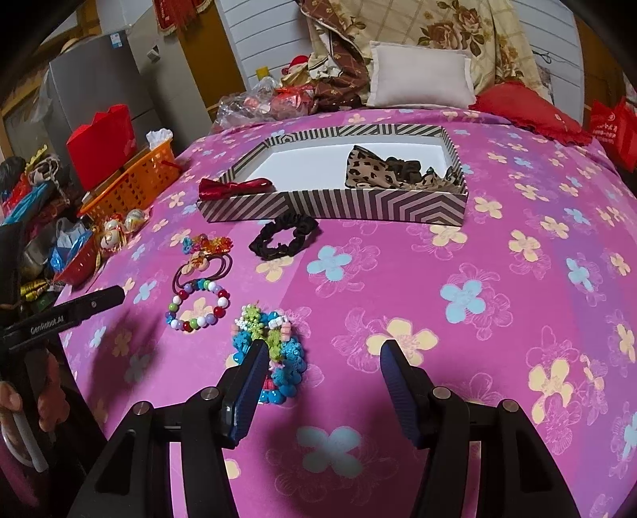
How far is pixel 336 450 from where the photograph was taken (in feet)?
0.388

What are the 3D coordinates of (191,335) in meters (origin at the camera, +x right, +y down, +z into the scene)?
(-0.118, 0.047, 0.198)

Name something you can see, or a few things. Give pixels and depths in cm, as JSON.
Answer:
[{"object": "pink flowered bedspread", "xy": [498, 279], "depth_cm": 16.2}, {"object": "red bow", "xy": [235, 187], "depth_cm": 30.2}, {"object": "striped box", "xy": [339, 203], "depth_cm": 23.3}]

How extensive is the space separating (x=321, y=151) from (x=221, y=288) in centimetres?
30.1

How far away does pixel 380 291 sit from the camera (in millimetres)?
183

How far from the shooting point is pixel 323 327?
0.573 feet

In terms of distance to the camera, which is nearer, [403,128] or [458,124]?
[403,128]

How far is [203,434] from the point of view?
0.055 metres

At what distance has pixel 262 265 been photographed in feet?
0.763

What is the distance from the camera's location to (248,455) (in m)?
0.124

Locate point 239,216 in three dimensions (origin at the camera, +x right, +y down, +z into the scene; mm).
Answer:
(-103, -85, 291)

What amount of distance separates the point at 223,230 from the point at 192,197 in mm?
193

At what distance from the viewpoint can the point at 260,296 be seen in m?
0.209

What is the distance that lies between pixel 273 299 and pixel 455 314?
143 millimetres

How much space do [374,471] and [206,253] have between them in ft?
0.873

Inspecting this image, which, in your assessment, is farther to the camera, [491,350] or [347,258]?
[347,258]

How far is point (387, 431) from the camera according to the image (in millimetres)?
119

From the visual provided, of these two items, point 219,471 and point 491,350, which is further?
point 491,350
